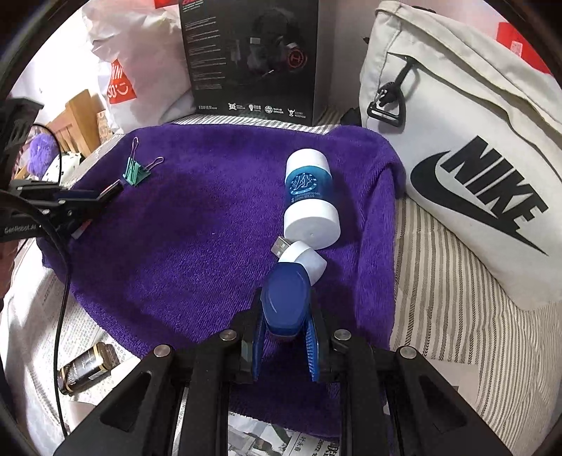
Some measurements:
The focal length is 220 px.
<question>how far away is the white USB plug at (299, 256) from point (374, 183)</question>
<answer>About 90 mm.</answer>
<question>How far apart, point to point, are the blue-and-white bottle at (309, 200) and point (289, 295)?</question>
<answer>Looks like 59 mm.</answer>
<question>depth of the blue-and-white bottle at (309, 200)</question>
<answer>127 mm.</answer>
<question>Distance of the white USB plug at (299, 256) from the lens?</question>
<answer>It's roughly 120 mm from the lens.</answer>
<question>please estimate depth for point (374, 183)</question>
<answer>Estimated at 156 mm.</answer>
<question>Which one is less deep in the scene, point (289, 295) or point (419, 233)?</question>
<answer>Point (289, 295), by the look of it.</answer>
<question>Point (259, 379) is how far from the camera?</question>
<answer>99 mm or so.</answer>
